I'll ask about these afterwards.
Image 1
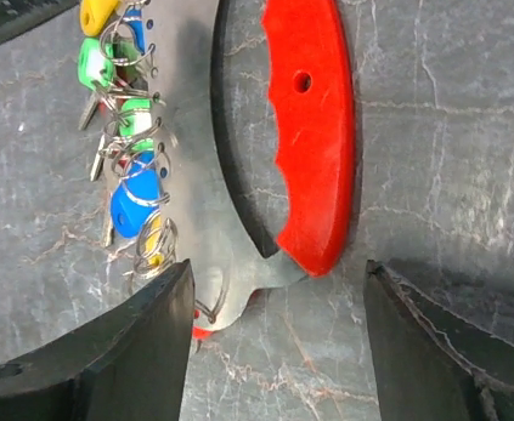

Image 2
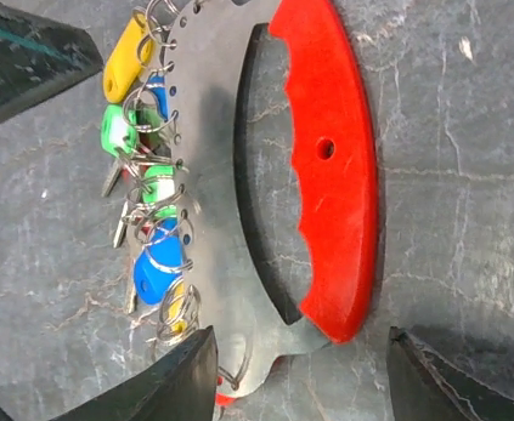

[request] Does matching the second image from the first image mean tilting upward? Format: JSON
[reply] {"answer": "yes"}
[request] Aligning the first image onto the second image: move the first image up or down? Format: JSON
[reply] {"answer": "down"}
